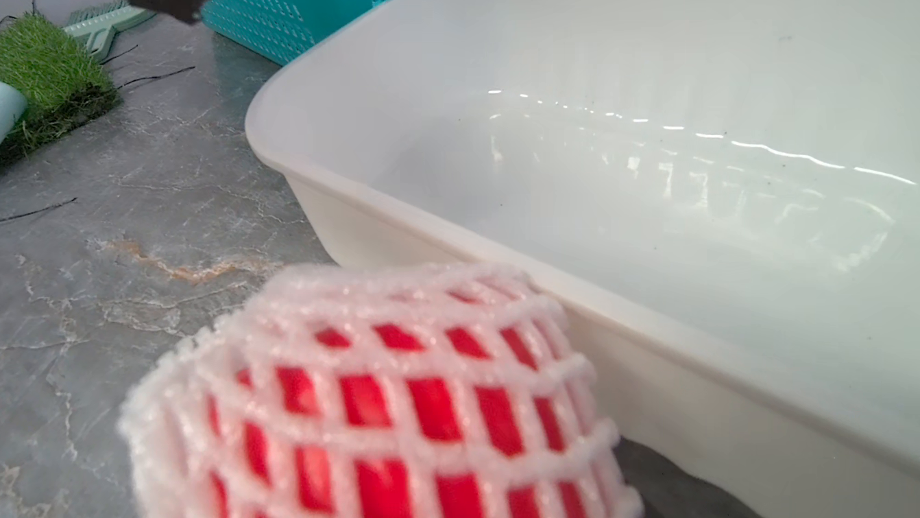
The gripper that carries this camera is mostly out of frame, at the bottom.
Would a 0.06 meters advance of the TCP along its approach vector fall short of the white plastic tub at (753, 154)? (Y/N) Y
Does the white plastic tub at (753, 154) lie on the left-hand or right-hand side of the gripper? right
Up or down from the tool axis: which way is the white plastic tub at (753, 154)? up
